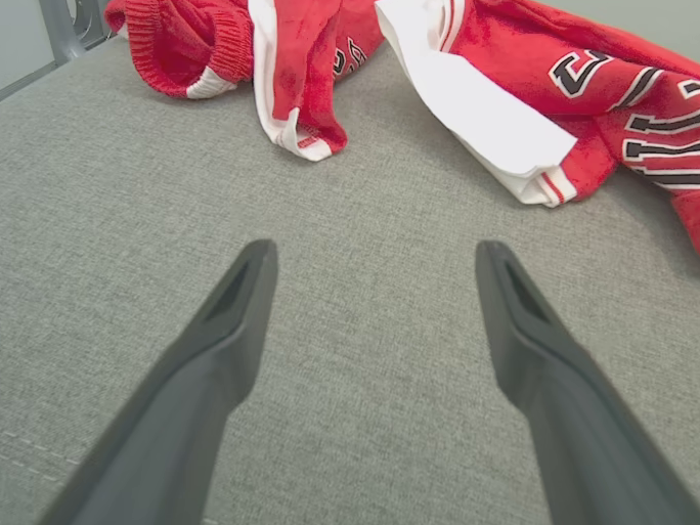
> The surface at (214,401) nearer to the lens than the surface at (168,263)? True or false?
true
> How far off is the surface at (365,164) from whoever took this picture? Reply in plain English.
The picture puts the surface at (365,164) at a depth of 10.1 inches.
> So how far away from us is the surface at (321,376) in this picture? Reply in plain English.
The distance between the lens and the surface at (321,376) is 7.5 inches.
> Is the surface at (126,424) more in the foreground than the surface at (382,229)? True or false?
true
